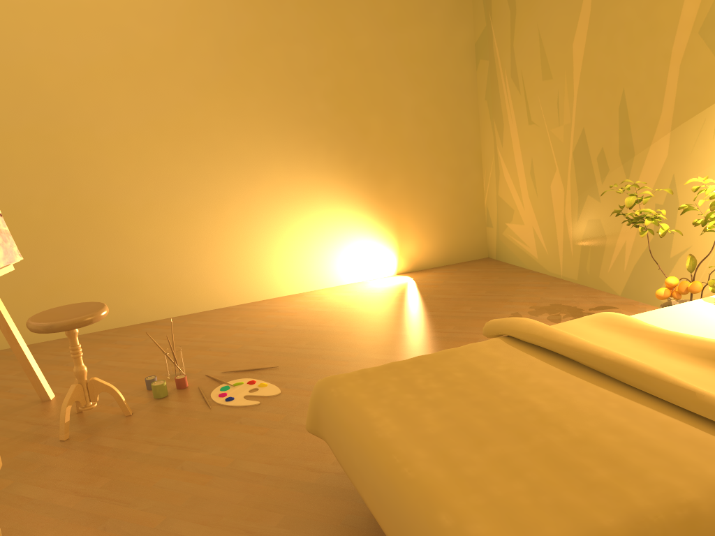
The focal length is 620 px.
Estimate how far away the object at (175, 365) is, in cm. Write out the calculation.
Edges: (171, 351), (177, 378)
Real size ≈ 15.1 cm
Size in pixels = √((177 - 171)² + (378 - 351)²) = 28 px
Distance from the camera = focal length · real size / size in pixels = 620 · 15.1 / 28 = 334.4 cm
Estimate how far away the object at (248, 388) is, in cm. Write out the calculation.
Edges: (210, 393), (280, 392)
Real size ≈ 35.0 cm
Size in pixels = √((280 - 210)² + (393 - 392)²) = 70 px
Distance from the camera = focal length · real size / size in pixels = 620 · 35.0 / 70 = 310.0 cm
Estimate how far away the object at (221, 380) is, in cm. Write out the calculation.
Edges: (205, 375), (234, 386)
Real size ≈ 16.3 cm
Size in pixels = √((234 - 205)² + (386 - 375)²) = 31 px
Distance from the camera = focal length · real size / size in pixels = 620 · 16.3 / 31 = 326.0 cm
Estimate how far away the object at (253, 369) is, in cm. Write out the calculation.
Edges: (224, 372), (278, 366)
Real size ≈ 29.4 cm
Size in pixels = √((278 - 224)² + (372 - 366)²) = 54 px
Distance from the camera = focal length · real size / size in pixels = 620 · 29.4 / 54 = 337.6 cm
